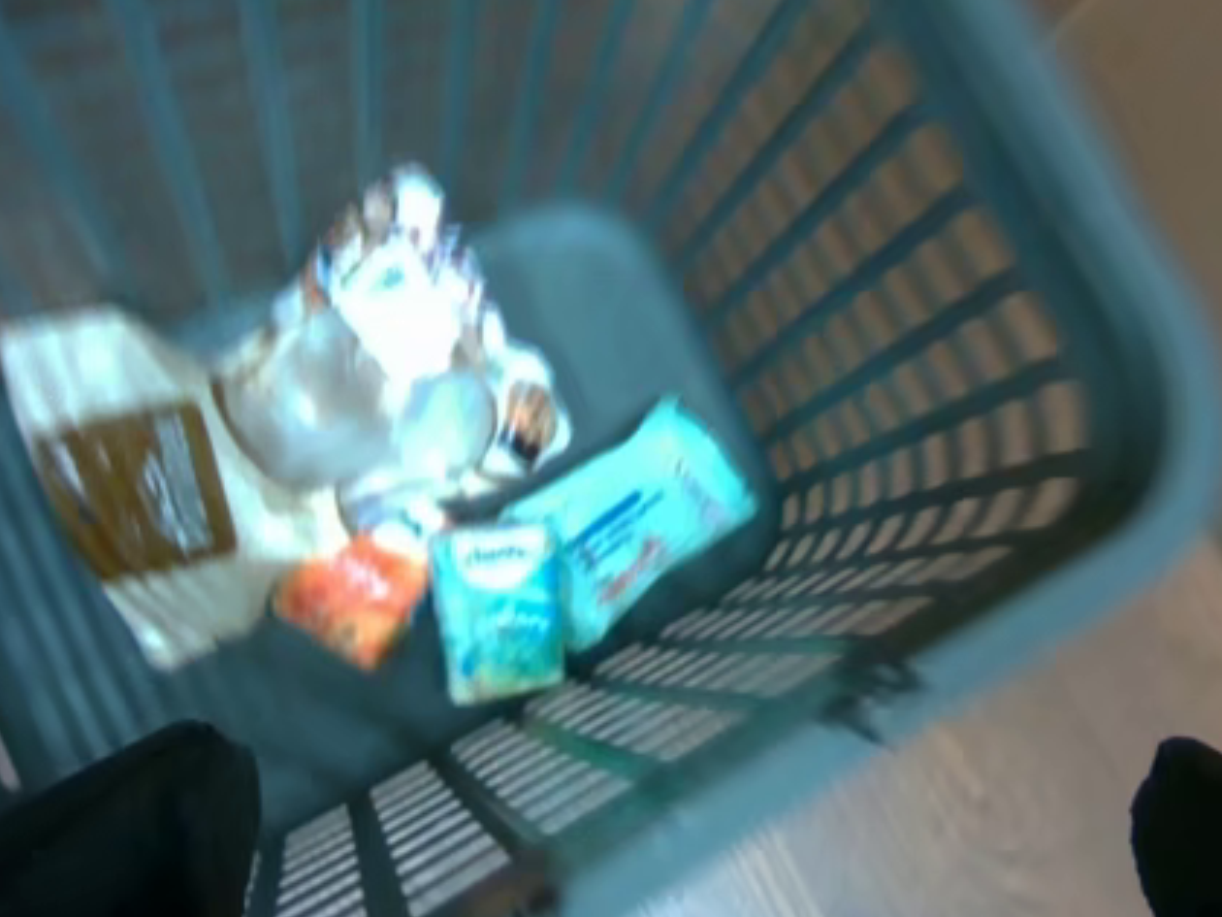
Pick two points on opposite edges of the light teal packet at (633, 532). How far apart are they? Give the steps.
Physical size ≈ 6.4 cm
Endpoints: (587, 464), (661, 572)
Size in the image = √((661 - 587)² + (572 - 464)²) = 131 px
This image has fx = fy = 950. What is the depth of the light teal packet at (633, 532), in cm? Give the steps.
Depth = focal length × physical size / size in the image = 950 × 6.4 / 131 = 46.4 cm
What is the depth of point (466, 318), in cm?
43.5
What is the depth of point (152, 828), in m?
0.082
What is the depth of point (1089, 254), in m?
0.298
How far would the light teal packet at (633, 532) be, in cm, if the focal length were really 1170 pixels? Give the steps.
Depth = focal length × physical size / size in the image = 1170 × 6.4 / 131 = 57.2 cm
